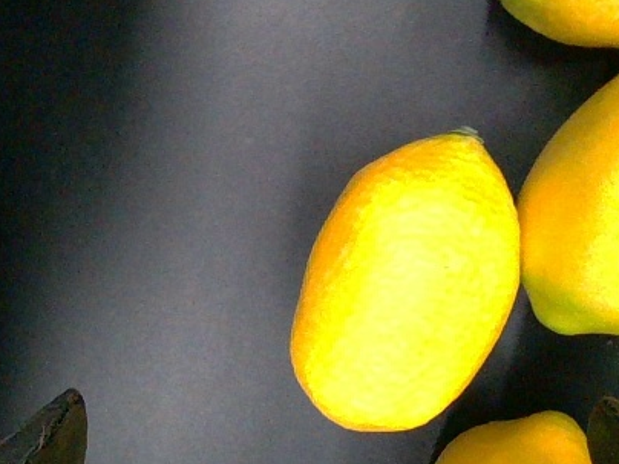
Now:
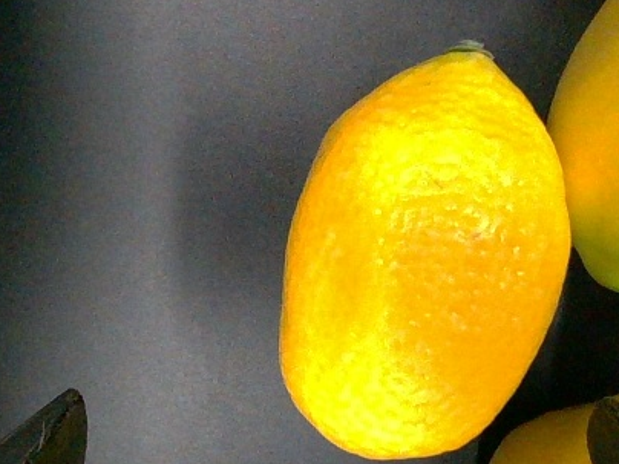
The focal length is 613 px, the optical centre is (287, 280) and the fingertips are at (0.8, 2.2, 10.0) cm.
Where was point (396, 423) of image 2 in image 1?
[370, 396]
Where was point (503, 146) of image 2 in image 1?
[477, 207]
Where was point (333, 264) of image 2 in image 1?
[341, 274]
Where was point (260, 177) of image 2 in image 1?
[296, 203]
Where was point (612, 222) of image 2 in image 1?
[551, 276]
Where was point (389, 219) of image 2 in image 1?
[387, 247]
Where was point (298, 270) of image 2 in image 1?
[314, 276]
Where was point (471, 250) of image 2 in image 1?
[442, 277]
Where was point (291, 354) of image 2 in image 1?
[301, 337]
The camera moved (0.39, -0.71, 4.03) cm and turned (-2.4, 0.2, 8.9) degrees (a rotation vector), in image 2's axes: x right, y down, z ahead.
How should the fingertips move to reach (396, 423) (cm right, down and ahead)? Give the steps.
Match in image 1: (370, 396)
Lens distortion: small
Corrected for the turn = (370, 396) rotated by (2.4, -0.2, -8.9) degrees = (382, 356)
Shift in y = 356 - 423 = -67 px
Pixels from centre = 356 - 280 = 76 px
Depth = (focal length · move down - pixels from centre · move ahead) / shift = (613 · (-0.71) - 76 · 4.03) / (-67) = (-435.23 - 306.28) / (-67) = -741.51 / (-67) = 11.1 cm
Right of the camera = (x - centre x) · depth / focal length = (396 - 287) · 11.1 / 613 = 2.0 cm
Down from the camera = (y - centre y) · depth / focal length = (423 - 280) · 11.1 / 613 = 2.6 cm
From the fingertips = (right, down, depth) - fingertips = (2.0, 2.6, 11.1) - (0.8, 2.2, 10.0) = (1.2, 0.4, 1.1) cm
Between the fingers? maybe
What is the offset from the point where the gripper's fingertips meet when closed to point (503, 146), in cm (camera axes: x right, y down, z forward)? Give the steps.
Match in image 1: (477, 207)
Lens distortion: small
Corrected for the turn = (477, 207) rotated by (2.4, -0.2, -8.9) degrees = (460, 152)
Shift in x = 460 - 503 = -43 px
Pixels from centre = 460 - 287 = 173 px
Depth = (focal length · move right - pixels from centre · move ahead) / shift = (613 · 0.39 - 173 · 4.03) / (-43) = (239.07 - 697.19) / (-43) = -458.12 / (-43) = 10.7 cm
Right of the camera = (x - centre x) · depth / focal length = (503 - 287) · 10.7 / 613 = 3.8 cm
Down from the camera = (y - centre y) · depth / focal length = (146 - 280) · 10.7 / 613 = -2.3 cm
From the fingertips = (right, down, depth) - fingertips = (3.8, -2.3, 10.7) - (0.8, 2.2, 10.0) = (3.0, -4.5, 0.7) cm
Between the fingers? no
